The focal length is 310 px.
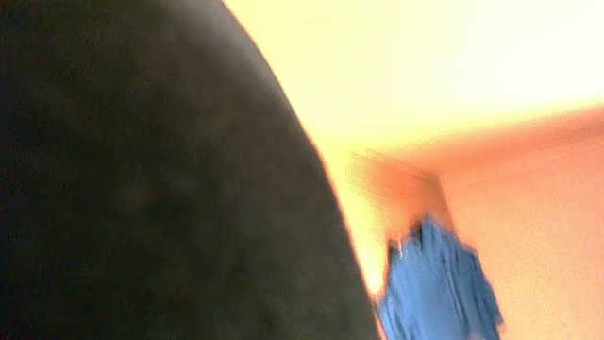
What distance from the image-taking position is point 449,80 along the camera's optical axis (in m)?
0.539

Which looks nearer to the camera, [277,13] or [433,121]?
[277,13]

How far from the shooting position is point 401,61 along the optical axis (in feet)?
1.582

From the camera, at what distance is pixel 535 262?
84.9 cm

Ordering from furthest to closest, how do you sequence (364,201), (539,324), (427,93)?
(539,324)
(364,201)
(427,93)

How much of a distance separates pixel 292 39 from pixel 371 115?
0.266 metres

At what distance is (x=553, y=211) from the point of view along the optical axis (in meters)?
0.839

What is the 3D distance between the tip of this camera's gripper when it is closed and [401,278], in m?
0.577

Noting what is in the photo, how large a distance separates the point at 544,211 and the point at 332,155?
0.673 metres

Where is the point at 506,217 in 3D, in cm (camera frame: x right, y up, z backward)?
(59.9, -13.8, -89.3)

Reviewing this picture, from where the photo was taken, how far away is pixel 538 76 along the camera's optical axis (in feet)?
1.788

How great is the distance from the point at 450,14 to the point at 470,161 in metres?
0.629

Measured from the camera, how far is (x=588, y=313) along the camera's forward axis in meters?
0.792

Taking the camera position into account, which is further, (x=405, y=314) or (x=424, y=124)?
(x=424, y=124)

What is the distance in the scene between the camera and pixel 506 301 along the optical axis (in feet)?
2.854

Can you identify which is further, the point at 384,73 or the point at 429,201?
the point at 429,201

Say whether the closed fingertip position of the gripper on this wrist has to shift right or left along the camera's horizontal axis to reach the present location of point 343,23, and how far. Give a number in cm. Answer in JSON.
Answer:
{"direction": "right", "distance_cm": 5.5}

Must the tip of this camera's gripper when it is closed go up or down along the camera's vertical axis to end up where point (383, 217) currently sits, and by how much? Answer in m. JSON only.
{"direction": "down", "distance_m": 0.069}

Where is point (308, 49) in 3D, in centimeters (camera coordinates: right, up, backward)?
(0.8, 17.2, -43.4)

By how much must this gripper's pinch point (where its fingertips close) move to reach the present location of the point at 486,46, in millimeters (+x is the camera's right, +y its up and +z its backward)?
(282, 223, -368)

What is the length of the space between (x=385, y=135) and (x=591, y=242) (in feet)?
2.085

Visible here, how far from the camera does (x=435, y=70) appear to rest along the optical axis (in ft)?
1.667

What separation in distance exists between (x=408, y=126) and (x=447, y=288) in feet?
1.289

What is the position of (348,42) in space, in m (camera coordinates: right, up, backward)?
(0.065, 0.180, -0.431)

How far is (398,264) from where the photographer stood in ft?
2.023

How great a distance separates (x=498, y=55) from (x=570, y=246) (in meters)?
0.656

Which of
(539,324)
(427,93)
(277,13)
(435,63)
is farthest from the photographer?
(539,324)
